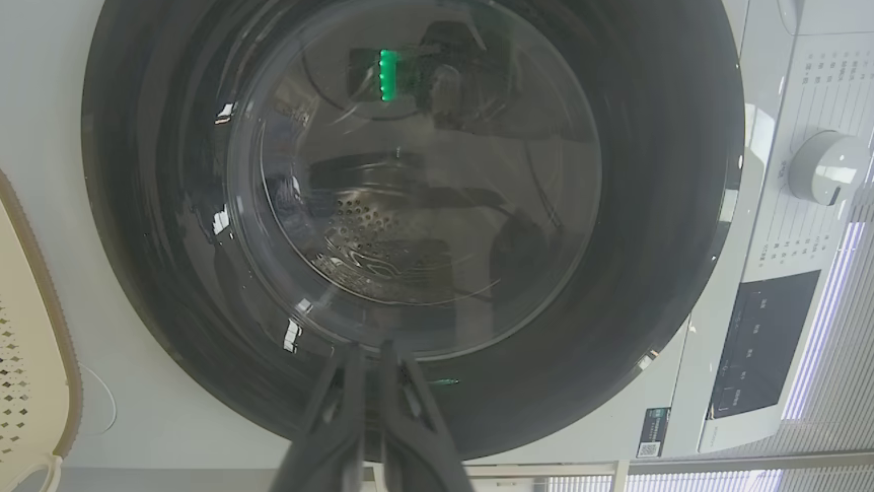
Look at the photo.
1. What's the actual width across the knob, in cm? Roughly is fine. Reply in plain English.
roughly 6cm
2. Could you estimate how far the knob is from the camera, in cm? Roughly is fine. Reply in plain English.
Approximately 40cm.
